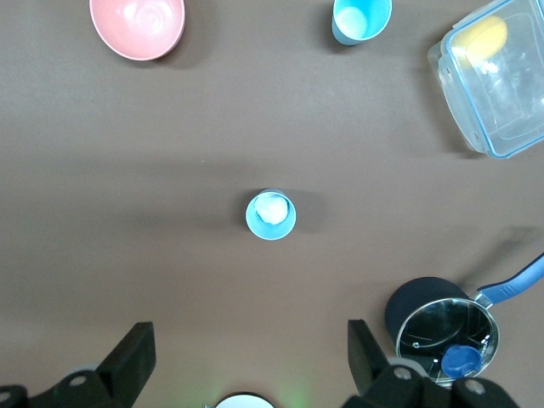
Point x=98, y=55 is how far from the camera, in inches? 20.9 in
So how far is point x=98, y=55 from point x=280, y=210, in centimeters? 39.2 cm
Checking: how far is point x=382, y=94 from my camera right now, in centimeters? 53.6 cm
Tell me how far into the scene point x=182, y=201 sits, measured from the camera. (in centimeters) 58.6 cm
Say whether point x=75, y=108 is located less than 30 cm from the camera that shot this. no
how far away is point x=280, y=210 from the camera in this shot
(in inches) 22.3 in
